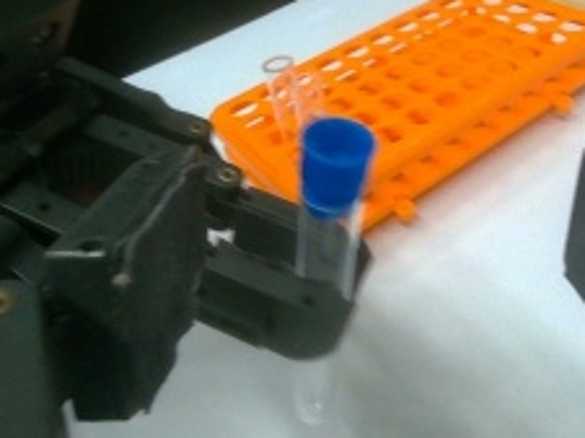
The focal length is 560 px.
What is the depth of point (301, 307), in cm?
13.2
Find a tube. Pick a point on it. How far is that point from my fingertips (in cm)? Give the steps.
Where the fingertips would meet: at (374, 187), depth ≈ 11.2 cm
Tube: at (327, 234), depth ≈ 12.9 cm
Ahead = object depth − fingertip depth = 12.9 − 11.2 = 1.7 cm
Right of the fingertips ≈ -1.0 cm
Down from the fingertips ≈ 1.2 cm
Total distance = √(ahead² + right² + down²) = √(1.7² + (-1.0)² + 1.2²) = 2.3 cm
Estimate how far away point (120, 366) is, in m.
0.07
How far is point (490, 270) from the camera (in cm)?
28.5
